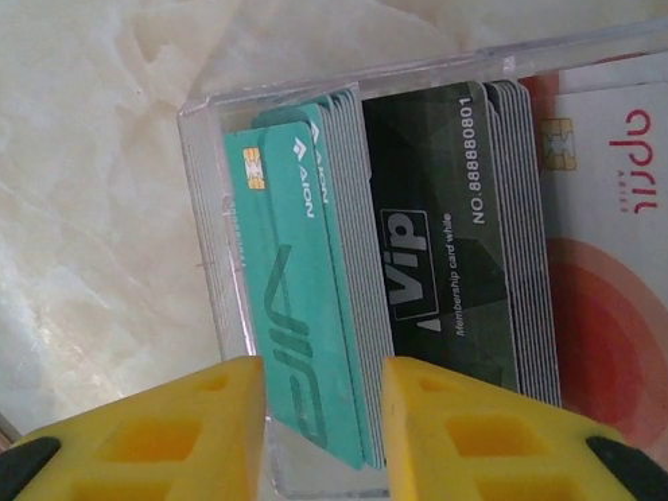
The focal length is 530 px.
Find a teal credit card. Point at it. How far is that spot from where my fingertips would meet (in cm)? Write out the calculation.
Where the fingertips would meet: at (325, 383), depth ≈ 9.3 cm
Teal credit card: at (282, 221), depth ≈ 13.2 cm
Forward = object depth − fingertip depth = 13.2 − 9.3 = 3.9 cm
Right of the fingertips ≈ -1.1 cm
Down from the fingertips ≈ -2.6 cm
Total distance = √(forward² + right² + down²) = √(3.9² + (-1.1)² + (-2.6)²) = 4.8 cm
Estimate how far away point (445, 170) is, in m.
0.118
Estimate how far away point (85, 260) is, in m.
0.171
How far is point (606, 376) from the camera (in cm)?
11.0
